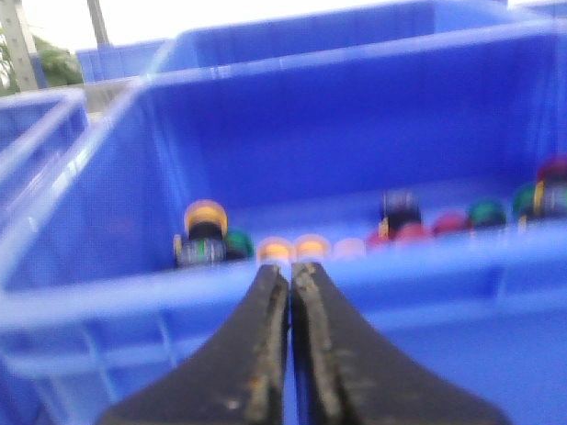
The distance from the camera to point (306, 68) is 0.432 metres.
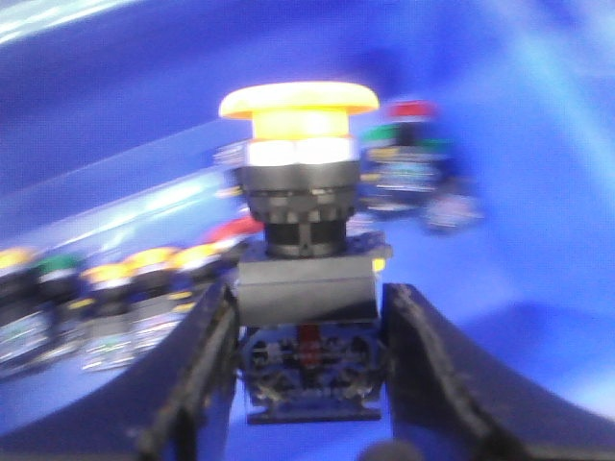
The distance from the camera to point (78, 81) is 0.337 metres.
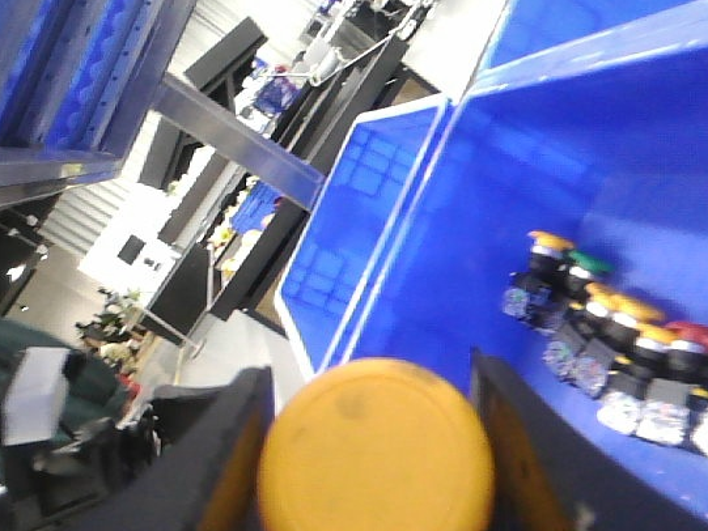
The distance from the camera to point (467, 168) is 0.574 metres.
